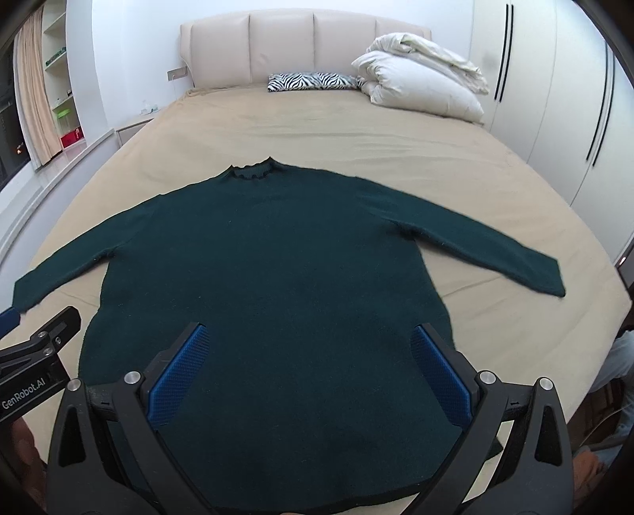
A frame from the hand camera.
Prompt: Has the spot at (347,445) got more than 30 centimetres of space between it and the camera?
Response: No

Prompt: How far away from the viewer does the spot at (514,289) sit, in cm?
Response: 26.4 centimetres

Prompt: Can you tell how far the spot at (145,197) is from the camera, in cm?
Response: 38.3 centimetres

